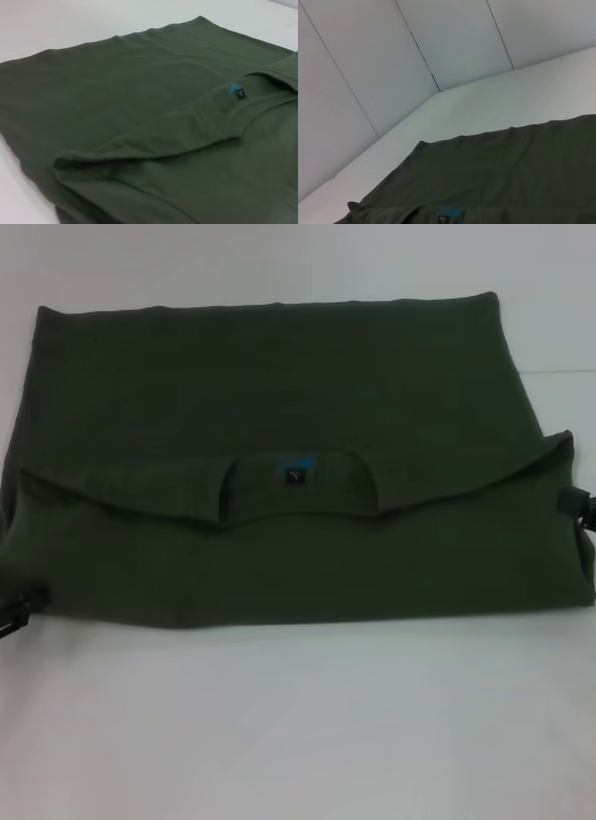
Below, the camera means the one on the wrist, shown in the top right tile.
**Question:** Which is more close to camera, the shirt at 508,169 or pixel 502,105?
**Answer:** The shirt at 508,169

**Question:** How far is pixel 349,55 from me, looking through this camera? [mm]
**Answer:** Around 1065 millimetres

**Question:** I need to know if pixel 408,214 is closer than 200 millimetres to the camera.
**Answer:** Nope

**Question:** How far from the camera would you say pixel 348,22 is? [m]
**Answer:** Around 1.08 metres

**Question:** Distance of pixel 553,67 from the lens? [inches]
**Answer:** Around 36 inches

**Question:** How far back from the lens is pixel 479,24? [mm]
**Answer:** Around 1086 millimetres

